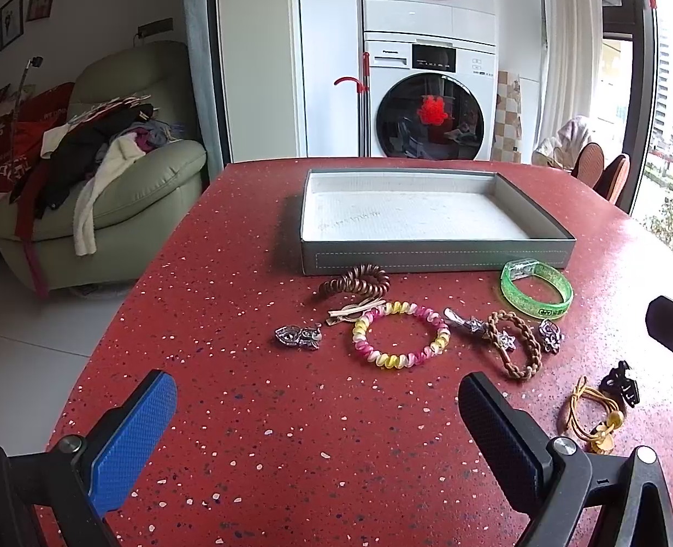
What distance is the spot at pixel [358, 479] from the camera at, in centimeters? 15.5 centimeters
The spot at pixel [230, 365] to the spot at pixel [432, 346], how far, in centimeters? 14.1 centimeters
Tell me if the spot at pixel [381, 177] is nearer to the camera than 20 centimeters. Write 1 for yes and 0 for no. 0
